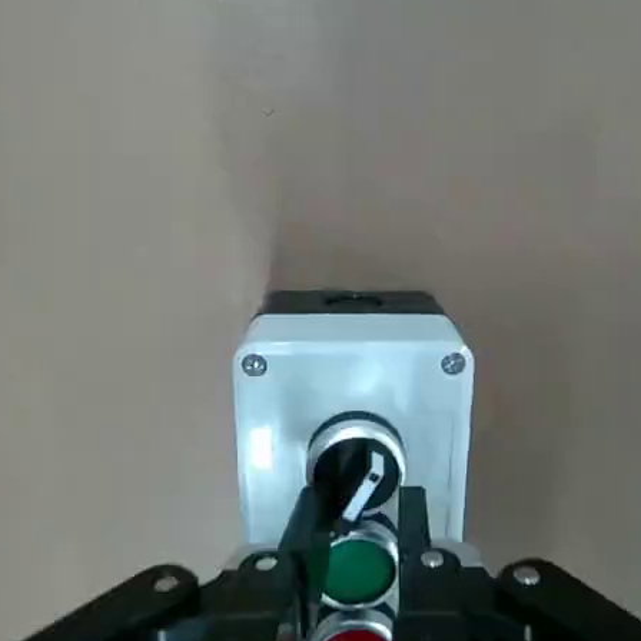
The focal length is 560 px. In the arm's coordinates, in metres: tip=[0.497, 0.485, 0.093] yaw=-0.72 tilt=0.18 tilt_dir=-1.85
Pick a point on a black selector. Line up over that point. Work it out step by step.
Black selector: pixel (358, 472)
Spot straight below the gripper: (369, 505)
Offset right in the image ≈ -0.003 m
Offset up in the image ≈ 0.012 m
Image right, in the arm's axes = (cos(yaw), sin(yaw)) = (cos(-0.72), sin(-0.72)) = (0.752, -0.659)
Image up, in the arm's axes = (-sin(yaw), cos(yaw)) = (0.659, 0.752)
Move = offset right × image right + offset up × image up = -0.003 × (0.752, -0.659) + 0.012 × (0.659, 0.752) = (0.006, 0.011) m
Goal = tip + move = (0.497, 0.485) + (0.006, 0.011) = (0.503, 0.496) m
Length of the move = √(0.006² + 0.011²) = 0.013 m
Lined up before moving (within 0.02 m)? 0.013 < 0.02, so yes
